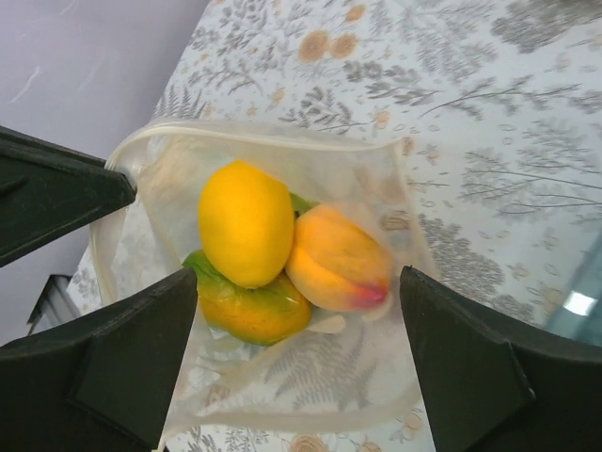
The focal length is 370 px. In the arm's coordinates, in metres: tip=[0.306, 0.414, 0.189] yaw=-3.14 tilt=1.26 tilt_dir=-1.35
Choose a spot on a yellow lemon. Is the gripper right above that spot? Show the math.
Yellow lemon: pixel (245, 207)
Going straight down, the gripper lands at: (422, 313)
Error right in the picture ≈ -0.067 m
Error up in the picture ≈ 0.058 m
Picture right, in the arm's axes = (cos(yaw), sin(yaw)) = (cos(-3.14), sin(-3.14)) = (-1.000, -0.002)
Picture up, in the arm's axes = (-sin(yaw), cos(yaw)) = (0.002, -1.000)
Move = error right × picture right + error up × picture up = -0.067 × (-1.000, -0.002) + 0.058 × (0.002, -1.000) = (0.067, -0.058) m
Goal = tip + move = (0.306, 0.414) + (0.067, -0.058) = (0.373, 0.356) m
Distance to move = √(0.067² + (-0.058)²) = 0.089 m
Lined up (within 0.02 m)? 0.089 ≥ 0.02, so no
